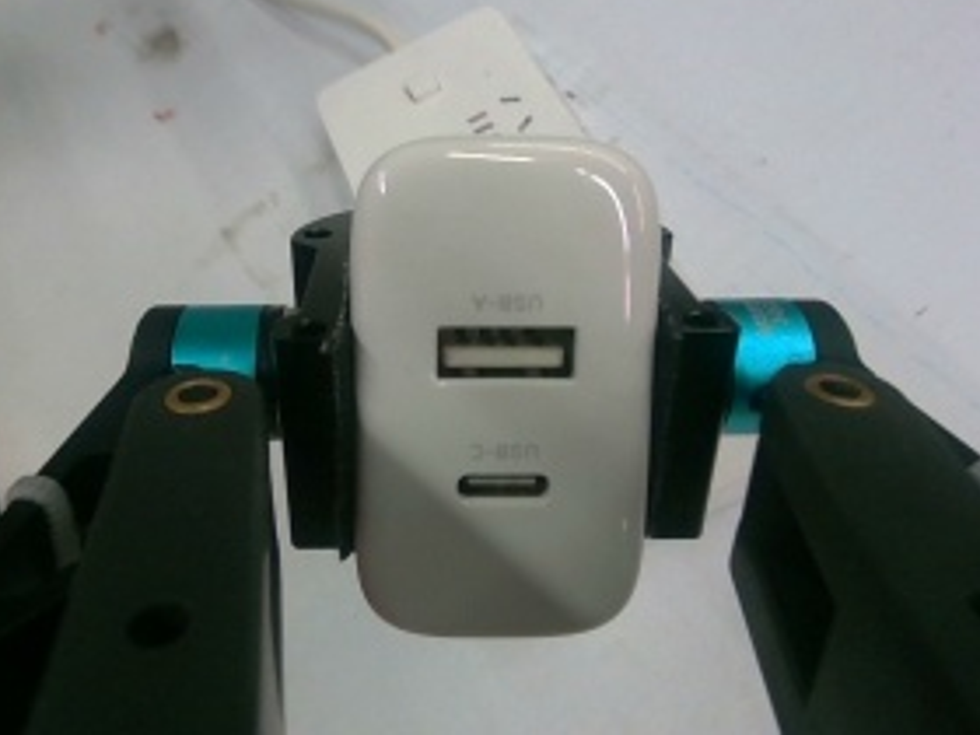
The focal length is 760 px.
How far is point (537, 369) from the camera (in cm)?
8.6
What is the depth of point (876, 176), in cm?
26.4
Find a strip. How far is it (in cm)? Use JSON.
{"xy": [442, 92], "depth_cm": 30.1}
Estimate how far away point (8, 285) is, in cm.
36.8
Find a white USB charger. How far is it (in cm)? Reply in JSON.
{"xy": [502, 372], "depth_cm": 8.6}
